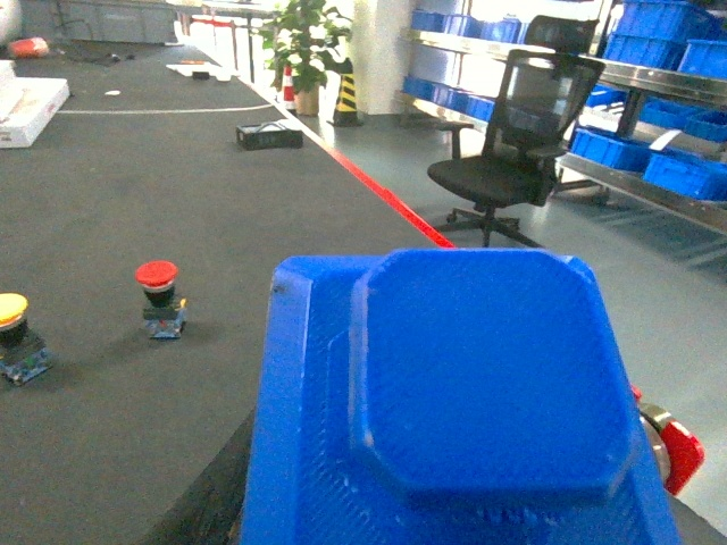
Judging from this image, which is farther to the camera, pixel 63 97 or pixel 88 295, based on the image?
pixel 63 97

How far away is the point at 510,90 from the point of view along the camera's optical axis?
235.3 cm

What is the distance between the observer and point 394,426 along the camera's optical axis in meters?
0.062

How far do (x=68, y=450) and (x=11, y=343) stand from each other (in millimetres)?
116

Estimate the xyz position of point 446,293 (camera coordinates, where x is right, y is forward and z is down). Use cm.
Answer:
(1.0, 6.6, 0.1)

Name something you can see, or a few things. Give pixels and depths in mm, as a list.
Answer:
- red push button (160, 298): 463 mm
- black box (269, 135): 1077 mm

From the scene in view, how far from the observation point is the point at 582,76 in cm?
210.5

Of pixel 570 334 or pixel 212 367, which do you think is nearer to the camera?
pixel 570 334

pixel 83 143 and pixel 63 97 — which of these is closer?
pixel 83 143

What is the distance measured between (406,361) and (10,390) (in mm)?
492

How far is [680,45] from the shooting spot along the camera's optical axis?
2.355 meters

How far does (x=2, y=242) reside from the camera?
640mm

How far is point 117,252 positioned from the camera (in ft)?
2.102

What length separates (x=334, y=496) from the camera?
62 millimetres

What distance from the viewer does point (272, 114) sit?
137.4cm

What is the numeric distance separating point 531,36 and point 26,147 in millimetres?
2142

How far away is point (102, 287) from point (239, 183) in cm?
40.1

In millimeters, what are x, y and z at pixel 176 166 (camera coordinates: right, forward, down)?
(-414, 955, -247)
